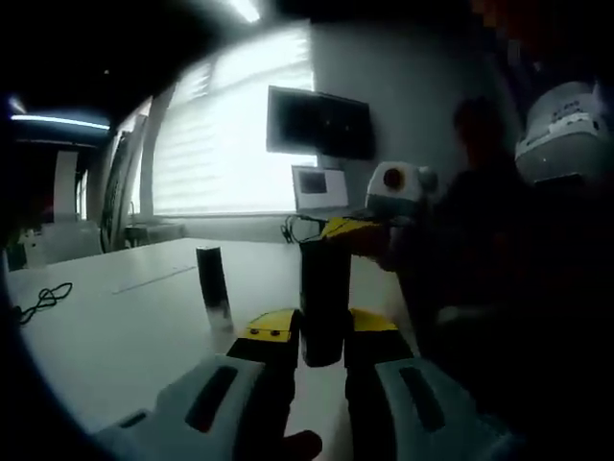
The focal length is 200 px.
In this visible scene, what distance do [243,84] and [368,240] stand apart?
176.7 cm

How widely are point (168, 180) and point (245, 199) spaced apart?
99.5 centimetres

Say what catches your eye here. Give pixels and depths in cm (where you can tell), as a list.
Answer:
- laptop [319,187]: 107.0 cm
- dark cosmetic bottle [324,288]: 9.9 cm
- white table [115,336]
- cable [43,301]

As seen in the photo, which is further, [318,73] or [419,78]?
[318,73]

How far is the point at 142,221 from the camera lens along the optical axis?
1.773 metres

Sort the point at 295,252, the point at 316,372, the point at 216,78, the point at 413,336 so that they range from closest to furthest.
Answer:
the point at 316,372, the point at 413,336, the point at 295,252, the point at 216,78

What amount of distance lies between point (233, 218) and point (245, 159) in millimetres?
439

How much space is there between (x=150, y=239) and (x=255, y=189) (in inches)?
40.12

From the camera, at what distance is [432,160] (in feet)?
3.348

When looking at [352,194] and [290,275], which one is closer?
[290,275]

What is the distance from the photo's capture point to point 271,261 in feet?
2.067

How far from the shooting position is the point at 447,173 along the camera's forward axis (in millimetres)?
998

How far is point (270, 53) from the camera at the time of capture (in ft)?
4.156

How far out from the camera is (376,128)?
1098mm

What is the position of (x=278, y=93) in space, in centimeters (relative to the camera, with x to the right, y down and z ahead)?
(-17.5, -62.6, 84.1)

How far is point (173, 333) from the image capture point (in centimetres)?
20.6

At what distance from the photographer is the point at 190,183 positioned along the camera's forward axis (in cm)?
152.0

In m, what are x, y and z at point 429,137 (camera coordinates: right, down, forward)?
(0.692, -0.506, 1.008)
